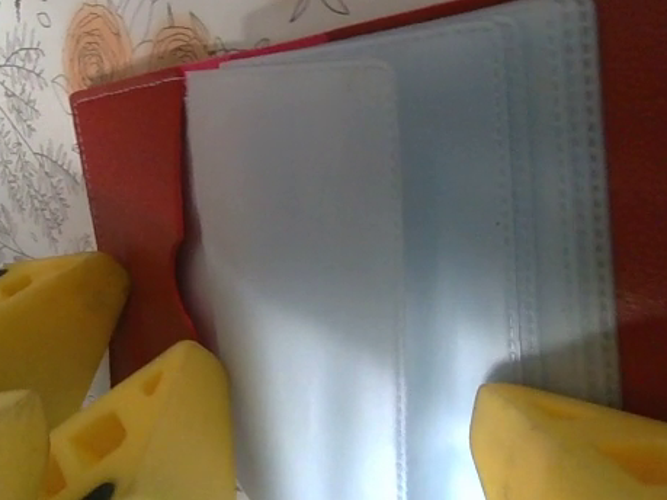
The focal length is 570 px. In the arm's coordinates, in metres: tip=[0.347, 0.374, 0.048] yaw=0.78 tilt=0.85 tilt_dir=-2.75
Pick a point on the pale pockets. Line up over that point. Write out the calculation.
Pale pockets: at (365, 287)
Going straight down, the gripper lands at: (341, 371)
Offset right in the image: about 0.006 m
Offset up in the image: about 0.018 m
Image right, in the arm's axes = (cos(yaw), sin(yaw)) = (cos(0.78), sin(0.78)) = (0.711, 0.703)
Image up, in the arm's axes = (-sin(yaw), cos(yaw)) = (-0.703, 0.711)
Move = offset right * image right + offset up * image up = 0.006 * (0.711, 0.703) + 0.018 * (-0.703, 0.711) = (-0.008, 0.017) m
New position = tip + move = (0.347, 0.374) + (-0.008, 0.017) = (0.339, 0.391) m
Distance to move = sqrt((-0.008)^2 + 0.017^2) = 0.019 m
Lined up already (within 0.02 m)? 0.019 < 0.02, so yes
